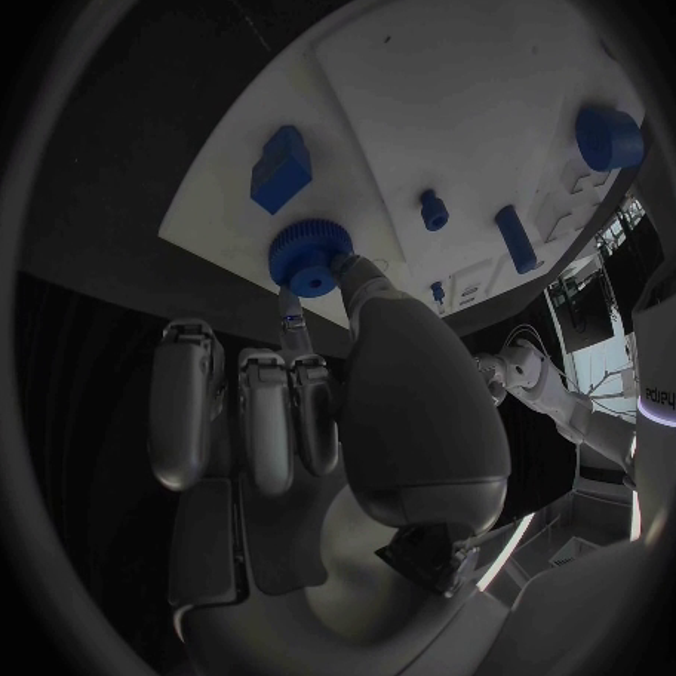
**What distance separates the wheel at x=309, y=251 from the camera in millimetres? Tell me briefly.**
About 117 millimetres.

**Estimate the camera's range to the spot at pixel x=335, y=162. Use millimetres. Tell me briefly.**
Approximately 82 millimetres.

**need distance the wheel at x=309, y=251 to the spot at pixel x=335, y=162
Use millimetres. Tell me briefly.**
That's roughly 47 millimetres.

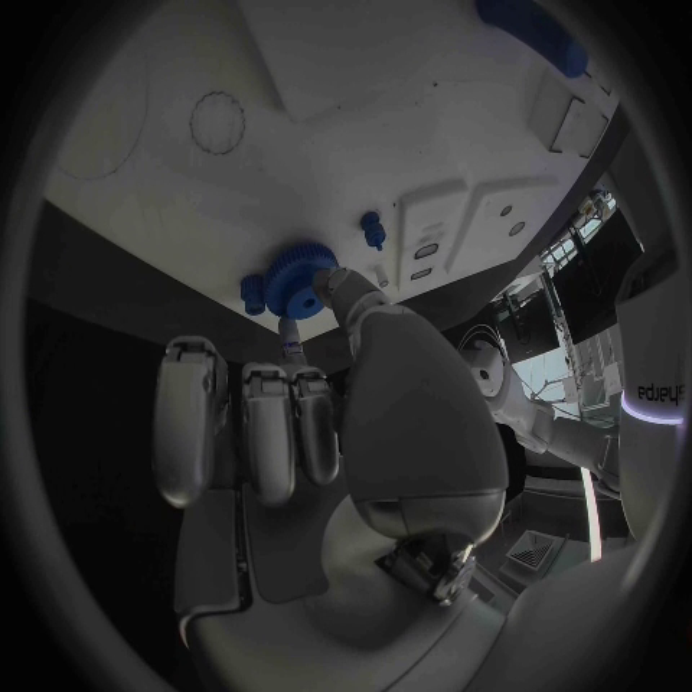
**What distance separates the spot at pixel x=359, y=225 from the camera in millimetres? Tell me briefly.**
About 127 millimetres.

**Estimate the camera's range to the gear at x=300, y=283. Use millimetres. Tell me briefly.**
Approximately 133 millimetres.

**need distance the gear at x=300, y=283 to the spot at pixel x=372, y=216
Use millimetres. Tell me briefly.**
That's roughly 62 millimetres.

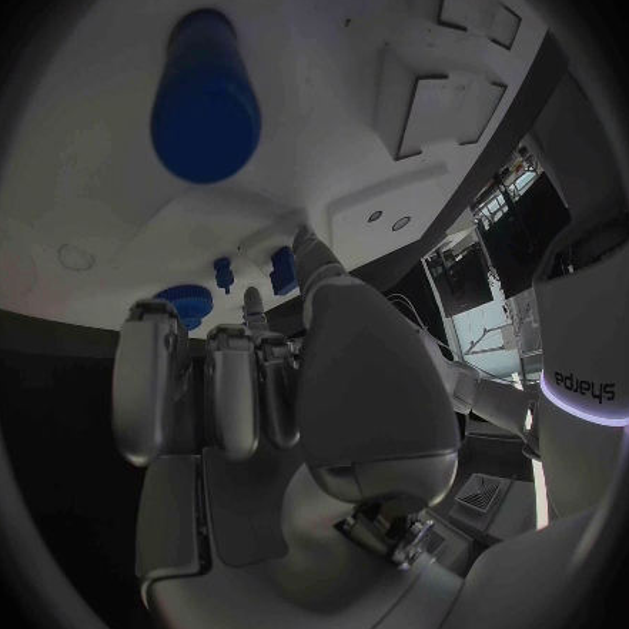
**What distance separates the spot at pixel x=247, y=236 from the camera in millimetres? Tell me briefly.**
About 125 millimetres.

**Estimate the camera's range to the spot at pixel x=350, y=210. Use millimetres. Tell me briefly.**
Approximately 134 millimetres.

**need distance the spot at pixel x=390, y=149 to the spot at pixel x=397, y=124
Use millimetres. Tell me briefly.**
That's roughly 14 millimetres.

